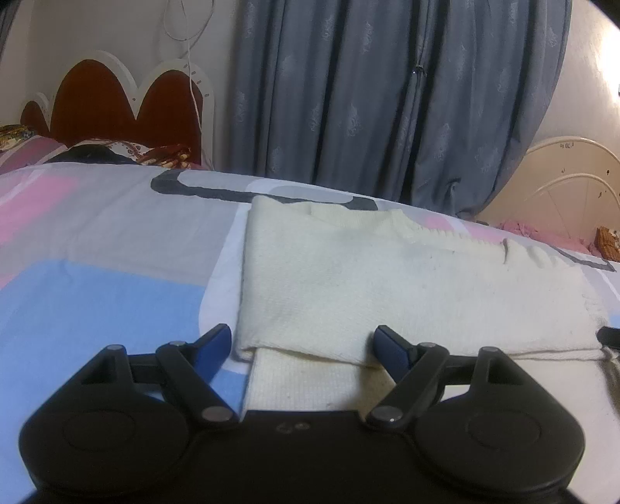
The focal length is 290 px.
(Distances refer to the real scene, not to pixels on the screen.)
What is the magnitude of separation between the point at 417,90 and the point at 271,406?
1.12 metres

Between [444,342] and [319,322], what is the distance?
7.6 centimetres

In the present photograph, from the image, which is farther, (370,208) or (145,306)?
(370,208)

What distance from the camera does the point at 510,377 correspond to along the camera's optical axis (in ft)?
0.23

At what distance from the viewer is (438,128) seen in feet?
2.97

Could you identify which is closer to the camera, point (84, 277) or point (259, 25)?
point (84, 277)

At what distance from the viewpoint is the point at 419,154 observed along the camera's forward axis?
979 millimetres

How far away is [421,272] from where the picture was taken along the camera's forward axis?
203 mm

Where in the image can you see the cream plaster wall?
[597,78]

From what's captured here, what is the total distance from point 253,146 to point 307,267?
0.96 m

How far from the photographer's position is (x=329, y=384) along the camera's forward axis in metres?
0.12

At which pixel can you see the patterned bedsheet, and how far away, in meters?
(97, 294), 0.143 meters

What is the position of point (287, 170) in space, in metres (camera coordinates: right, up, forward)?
(-0.062, 0.350, 1.040)

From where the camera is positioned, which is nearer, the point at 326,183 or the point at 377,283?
the point at 377,283

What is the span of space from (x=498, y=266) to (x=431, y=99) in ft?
3.01

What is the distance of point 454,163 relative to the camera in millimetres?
956

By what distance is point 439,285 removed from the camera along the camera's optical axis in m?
0.20

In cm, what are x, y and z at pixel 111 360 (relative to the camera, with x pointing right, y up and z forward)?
(-6.4, -3.2, 7.7)

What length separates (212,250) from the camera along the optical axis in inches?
7.54
